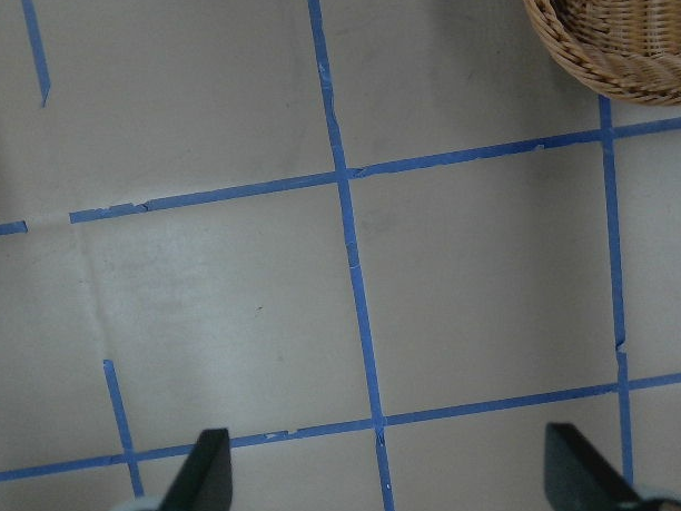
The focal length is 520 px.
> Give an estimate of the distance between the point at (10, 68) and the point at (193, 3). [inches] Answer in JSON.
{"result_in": 6.7}
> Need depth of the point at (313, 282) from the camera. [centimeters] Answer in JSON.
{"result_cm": 47.6}
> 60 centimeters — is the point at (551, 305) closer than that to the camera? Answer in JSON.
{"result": true}
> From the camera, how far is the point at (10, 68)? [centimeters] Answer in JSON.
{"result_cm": 44.7}
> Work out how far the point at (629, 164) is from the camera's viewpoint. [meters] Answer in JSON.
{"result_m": 0.454}
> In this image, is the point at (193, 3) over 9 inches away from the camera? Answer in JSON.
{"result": true}
